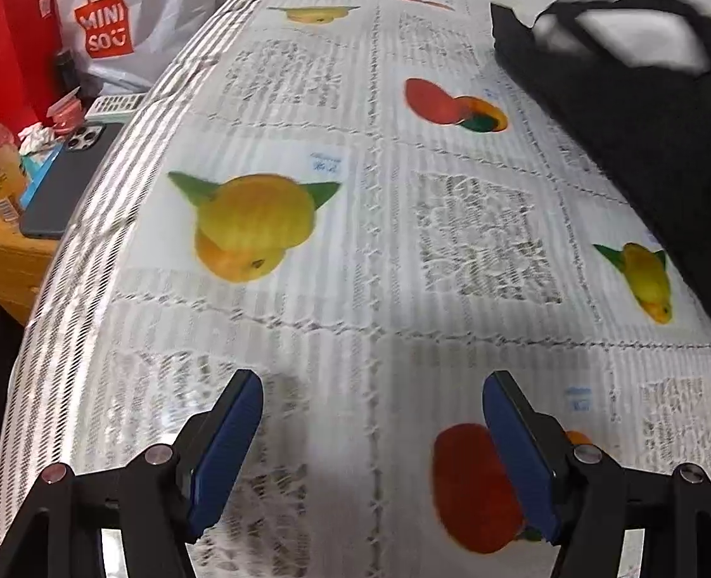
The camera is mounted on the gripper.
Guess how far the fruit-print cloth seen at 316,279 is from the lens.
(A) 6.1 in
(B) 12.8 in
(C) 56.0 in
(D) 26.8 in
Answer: (A)
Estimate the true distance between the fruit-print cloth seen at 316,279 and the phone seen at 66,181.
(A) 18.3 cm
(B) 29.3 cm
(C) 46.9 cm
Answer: (B)
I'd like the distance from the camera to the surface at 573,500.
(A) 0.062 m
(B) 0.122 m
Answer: (A)
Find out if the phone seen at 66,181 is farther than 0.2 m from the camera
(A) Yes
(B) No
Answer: (A)
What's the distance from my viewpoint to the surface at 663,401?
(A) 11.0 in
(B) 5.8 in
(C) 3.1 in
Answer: (B)
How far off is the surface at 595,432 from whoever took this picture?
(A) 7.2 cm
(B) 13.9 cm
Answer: (B)
